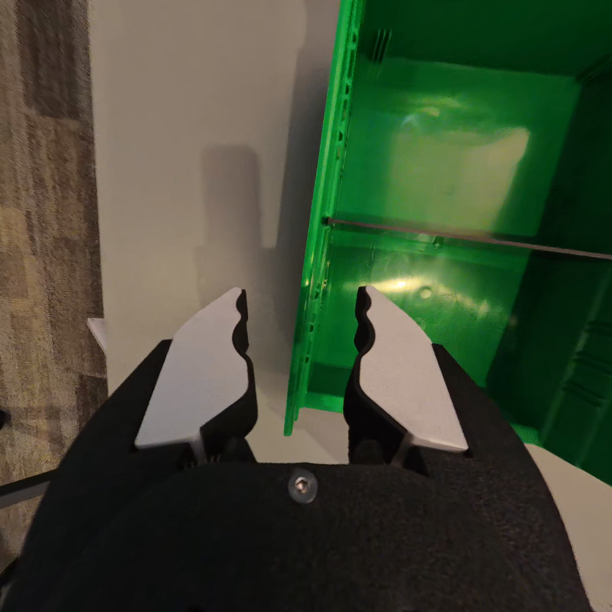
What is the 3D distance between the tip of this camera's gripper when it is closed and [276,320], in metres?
0.12

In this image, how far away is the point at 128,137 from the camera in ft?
0.74

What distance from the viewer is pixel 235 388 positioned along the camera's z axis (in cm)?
7.3

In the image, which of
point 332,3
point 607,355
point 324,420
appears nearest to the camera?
point 607,355

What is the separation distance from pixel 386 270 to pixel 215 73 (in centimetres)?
21.7

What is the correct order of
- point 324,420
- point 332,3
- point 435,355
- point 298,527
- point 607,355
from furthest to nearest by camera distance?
point 324,420, point 332,3, point 607,355, point 435,355, point 298,527

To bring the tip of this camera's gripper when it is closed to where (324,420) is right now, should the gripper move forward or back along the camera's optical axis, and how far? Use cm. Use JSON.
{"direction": "forward", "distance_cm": 13.0}

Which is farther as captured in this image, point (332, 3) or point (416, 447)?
point (332, 3)

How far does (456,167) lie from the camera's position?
0.692ft

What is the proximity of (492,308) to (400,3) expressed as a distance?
23.1cm

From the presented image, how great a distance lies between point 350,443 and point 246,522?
0.24 m

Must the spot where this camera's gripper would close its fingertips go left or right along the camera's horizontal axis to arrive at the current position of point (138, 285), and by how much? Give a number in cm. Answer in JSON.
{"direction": "left", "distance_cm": 16.5}

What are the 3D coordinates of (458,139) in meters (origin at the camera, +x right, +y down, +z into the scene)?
(0.123, -0.134, 0.206)

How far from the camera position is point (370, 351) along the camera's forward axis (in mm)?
86

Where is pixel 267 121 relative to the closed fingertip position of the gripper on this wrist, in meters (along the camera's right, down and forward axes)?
(-0.031, -0.145, 0.071)

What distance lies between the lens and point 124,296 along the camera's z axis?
0.26 metres

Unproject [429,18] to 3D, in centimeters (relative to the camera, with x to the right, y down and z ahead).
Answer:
(7.8, -18.3, 16.3)

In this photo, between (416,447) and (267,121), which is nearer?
(416,447)

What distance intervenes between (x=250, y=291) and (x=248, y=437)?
0.17 metres

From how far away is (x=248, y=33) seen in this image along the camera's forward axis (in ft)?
0.66

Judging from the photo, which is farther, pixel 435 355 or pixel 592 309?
pixel 592 309

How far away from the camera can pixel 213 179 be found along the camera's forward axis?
0.23 m

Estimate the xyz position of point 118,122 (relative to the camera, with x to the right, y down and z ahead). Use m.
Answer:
(-0.163, -0.159, 0.223)

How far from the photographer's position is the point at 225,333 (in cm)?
9.3

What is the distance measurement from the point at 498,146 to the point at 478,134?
0.72 inches

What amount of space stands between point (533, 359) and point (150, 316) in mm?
357

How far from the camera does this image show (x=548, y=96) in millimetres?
195
